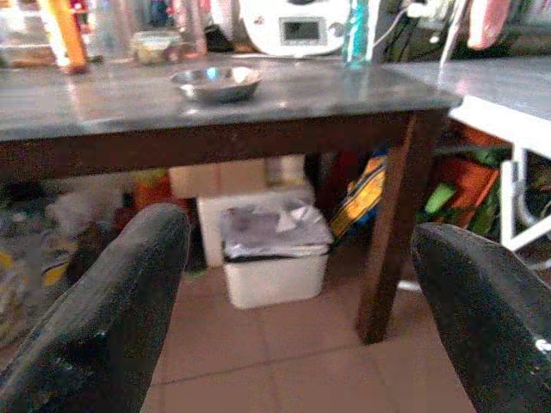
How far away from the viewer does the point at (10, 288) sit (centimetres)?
The point at (10, 288) sits about 92.2 centimetres away.
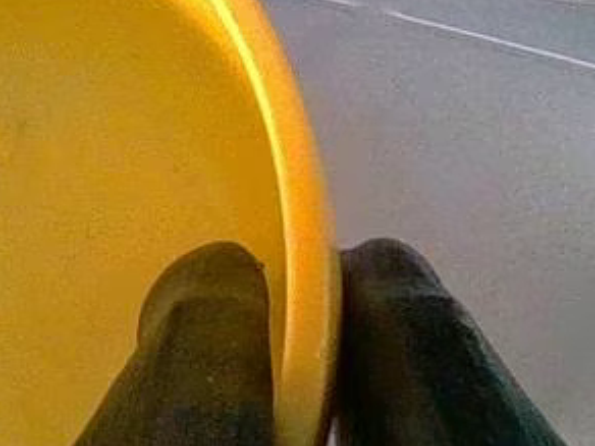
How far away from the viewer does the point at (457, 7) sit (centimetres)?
The point at (457, 7) sits about 25.5 centimetres away.
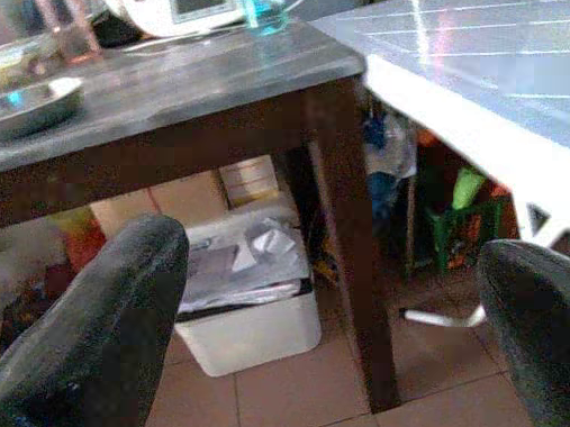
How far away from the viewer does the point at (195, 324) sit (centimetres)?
The point at (195, 324) sits about 95.0 centimetres away.
